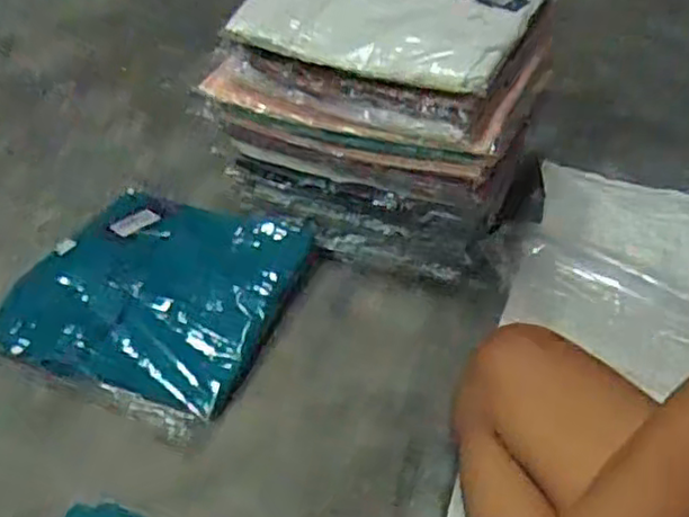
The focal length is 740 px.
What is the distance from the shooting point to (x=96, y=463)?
701mm

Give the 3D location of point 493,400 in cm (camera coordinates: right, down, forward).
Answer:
(12.3, 11.8, 60.6)

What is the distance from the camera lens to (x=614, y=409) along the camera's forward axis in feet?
1.880

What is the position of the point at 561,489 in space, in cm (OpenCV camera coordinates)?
(16.3, 17.5, 54.8)

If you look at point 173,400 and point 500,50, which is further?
point 173,400

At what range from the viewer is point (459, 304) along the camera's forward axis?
2.591 feet

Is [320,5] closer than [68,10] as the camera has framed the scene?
Yes

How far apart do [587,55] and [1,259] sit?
2.934 feet

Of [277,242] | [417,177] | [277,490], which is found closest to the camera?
[277,490]

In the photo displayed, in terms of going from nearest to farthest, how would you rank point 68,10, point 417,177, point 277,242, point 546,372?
point 546,372 < point 417,177 < point 277,242 < point 68,10

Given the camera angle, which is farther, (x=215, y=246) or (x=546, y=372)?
(x=215, y=246)

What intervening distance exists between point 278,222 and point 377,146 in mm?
187

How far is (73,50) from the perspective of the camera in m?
1.253

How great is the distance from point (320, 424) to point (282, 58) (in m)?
0.353

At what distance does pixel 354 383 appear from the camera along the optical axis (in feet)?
2.413

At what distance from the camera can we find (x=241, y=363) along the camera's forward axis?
0.747 m

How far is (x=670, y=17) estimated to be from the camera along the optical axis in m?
1.220

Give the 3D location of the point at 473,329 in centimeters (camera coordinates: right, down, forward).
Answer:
(13.3, 7.4, 75.8)

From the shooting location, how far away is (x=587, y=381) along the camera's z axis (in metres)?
0.599

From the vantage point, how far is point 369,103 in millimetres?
702

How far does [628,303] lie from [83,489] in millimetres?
572

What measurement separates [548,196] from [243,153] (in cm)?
39.1

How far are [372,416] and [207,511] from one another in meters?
0.166
